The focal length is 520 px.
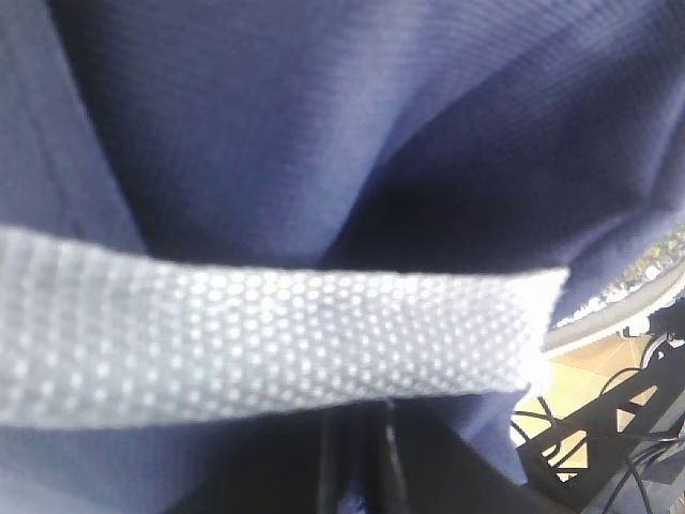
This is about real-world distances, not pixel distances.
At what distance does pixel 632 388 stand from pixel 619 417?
3.4cm

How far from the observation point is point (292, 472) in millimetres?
69

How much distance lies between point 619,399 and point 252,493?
24.30 inches

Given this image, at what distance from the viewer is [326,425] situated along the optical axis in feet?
0.27

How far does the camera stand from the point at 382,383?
0.09m

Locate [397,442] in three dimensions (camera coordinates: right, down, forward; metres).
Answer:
(0.008, 0.029, 0.077)

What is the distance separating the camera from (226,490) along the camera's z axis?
6.4 centimetres

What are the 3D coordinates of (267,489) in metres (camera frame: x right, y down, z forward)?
(-0.009, 0.030, 0.064)

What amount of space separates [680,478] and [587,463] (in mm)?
94

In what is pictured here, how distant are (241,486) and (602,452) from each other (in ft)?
2.06

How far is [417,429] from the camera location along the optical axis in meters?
0.08

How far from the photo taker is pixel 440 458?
72mm

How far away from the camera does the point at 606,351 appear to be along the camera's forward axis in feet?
5.93

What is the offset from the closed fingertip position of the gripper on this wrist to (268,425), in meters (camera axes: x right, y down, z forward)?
(-0.014, -0.003, -0.038)

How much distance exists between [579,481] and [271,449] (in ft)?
2.09

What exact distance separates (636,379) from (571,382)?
1257mm

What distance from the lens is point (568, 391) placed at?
1700 mm

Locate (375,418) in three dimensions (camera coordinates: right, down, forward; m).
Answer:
(0.005, 0.029, 0.084)

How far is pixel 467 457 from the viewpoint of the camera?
0.07 m

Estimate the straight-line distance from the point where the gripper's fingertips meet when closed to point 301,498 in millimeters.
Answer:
59
